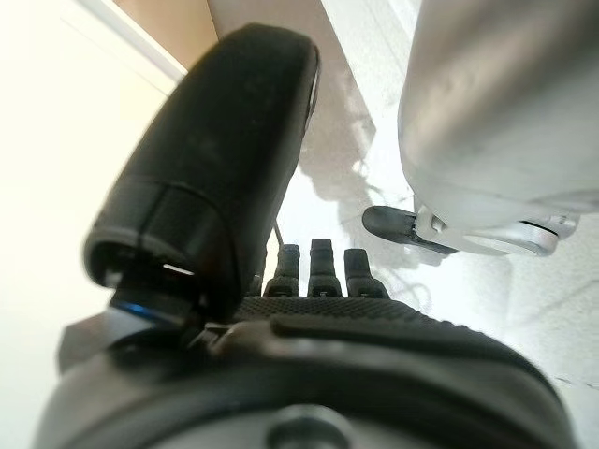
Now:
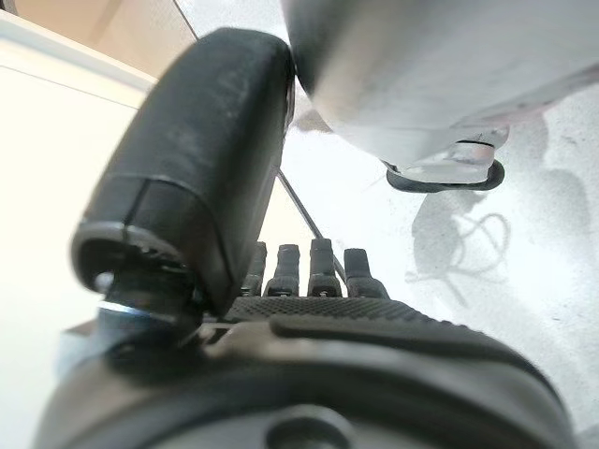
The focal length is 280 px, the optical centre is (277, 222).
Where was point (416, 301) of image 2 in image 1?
hidden
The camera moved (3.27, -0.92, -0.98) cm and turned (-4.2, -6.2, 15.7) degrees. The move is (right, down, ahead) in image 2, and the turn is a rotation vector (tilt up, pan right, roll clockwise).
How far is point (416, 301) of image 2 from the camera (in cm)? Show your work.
Same point in image 1: hidden, so can't triangulate
Depth ≈ 63.0 cm
